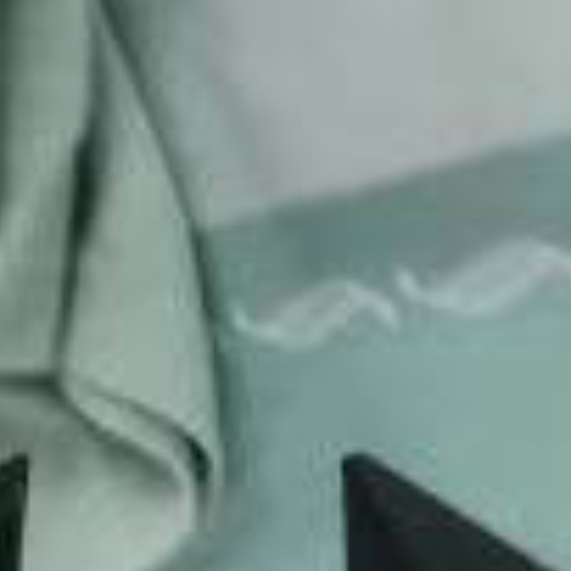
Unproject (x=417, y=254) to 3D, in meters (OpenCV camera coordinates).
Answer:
(0.023, -0.005, 0.227)

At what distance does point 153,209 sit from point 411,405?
6.2 cm

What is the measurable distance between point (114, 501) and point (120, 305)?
44 mm

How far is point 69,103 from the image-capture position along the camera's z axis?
241 mm

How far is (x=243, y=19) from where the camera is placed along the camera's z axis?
23.6 centimetres

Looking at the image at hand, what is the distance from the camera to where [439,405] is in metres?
0.231

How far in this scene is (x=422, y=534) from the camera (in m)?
0.165

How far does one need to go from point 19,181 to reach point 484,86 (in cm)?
9.1

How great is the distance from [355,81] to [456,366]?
0.174ft

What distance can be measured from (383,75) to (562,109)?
0.032 metres

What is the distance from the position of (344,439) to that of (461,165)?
58 millimetres

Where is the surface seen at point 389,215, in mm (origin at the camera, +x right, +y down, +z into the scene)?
(18, -12, 229)

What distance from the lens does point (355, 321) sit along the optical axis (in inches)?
9.33

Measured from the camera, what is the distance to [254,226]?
24.5 centimetres

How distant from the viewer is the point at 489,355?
224 millimetres

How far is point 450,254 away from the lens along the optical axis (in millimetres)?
224

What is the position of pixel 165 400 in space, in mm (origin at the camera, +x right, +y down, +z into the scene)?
(-24, 22, 250)

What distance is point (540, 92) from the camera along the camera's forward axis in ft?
0.688
